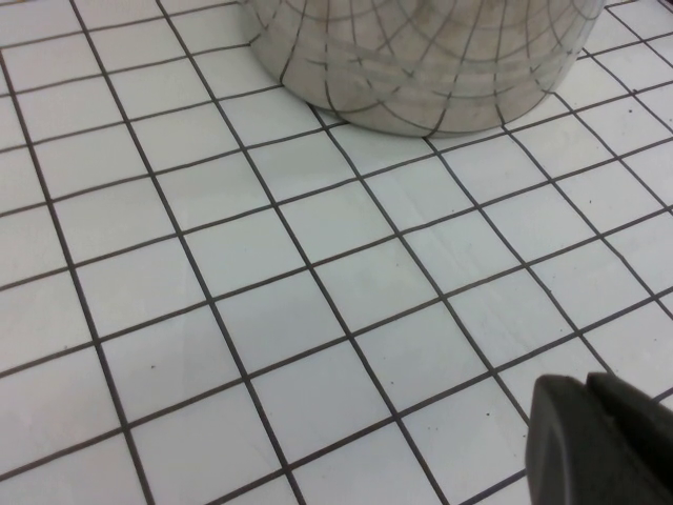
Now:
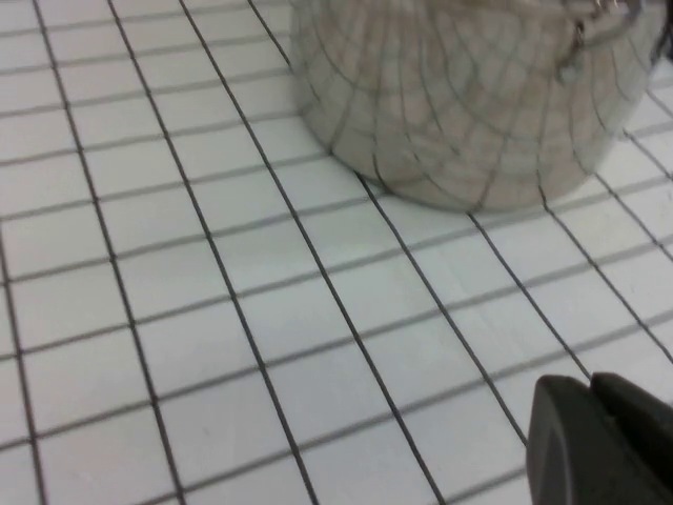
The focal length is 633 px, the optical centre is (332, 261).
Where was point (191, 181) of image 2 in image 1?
[132, 120]
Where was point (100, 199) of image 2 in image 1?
[34, 143]
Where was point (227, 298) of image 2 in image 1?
[173, 235]
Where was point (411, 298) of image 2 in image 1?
[366, 225]
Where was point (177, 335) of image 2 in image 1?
[121, 273]
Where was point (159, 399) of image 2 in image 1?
[103, 337]
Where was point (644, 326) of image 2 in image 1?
[600, 236]
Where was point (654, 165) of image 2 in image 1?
[615, 82]
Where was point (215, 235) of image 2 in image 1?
[158, 173]
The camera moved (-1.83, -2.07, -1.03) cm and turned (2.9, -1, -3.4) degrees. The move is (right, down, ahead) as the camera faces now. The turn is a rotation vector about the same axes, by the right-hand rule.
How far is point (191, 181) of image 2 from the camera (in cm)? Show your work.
In image 1: (132, 120)
Lens distortion: small
With the camera's turn undone = (132, 120) rotated by (-2.9, 1, 3.4) degrees = (154, 143)
Disparity in y = 143 - 181 = -38 px
Pixels from centre = 143 - 261 = -118 px
Depth = (focal length * move down - pixels from centre * move ahead) / disparity = (633 * (-2.07) - (-118) * (-1.03)) / (-38) = (-1310.31 - 121.54) / (-38) = -1431.85 / (-38) = 37.7 cm
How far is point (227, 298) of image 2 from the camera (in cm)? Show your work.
In image 1: (173, 235)
Lens distortion: small
With the camera's turn undone = (173, 235) rotated by (-2.9, 1, 3.4) degrees = (186, 258)
Disparity in x = 186 - 227 = -41 px
Pixels from centre = 186 - 332 = -146 px
Depth = (focal length * move right - pixels from centre * move ahead) / disparity = (633 * (-1.83) - (-146) * (-1.03)) / (-41) = (-1158.39 - 150.38) / (-41) = -1308.77 / (-41) = 31.9 cm
